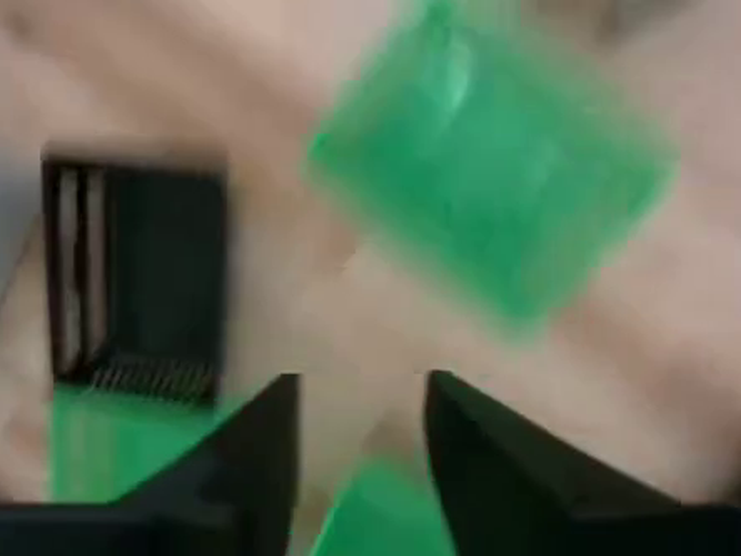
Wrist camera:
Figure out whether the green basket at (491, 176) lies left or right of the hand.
right
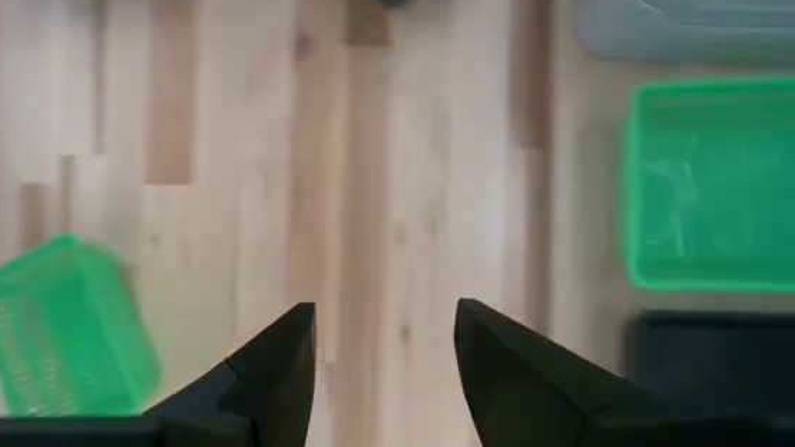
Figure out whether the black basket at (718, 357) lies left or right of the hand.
right
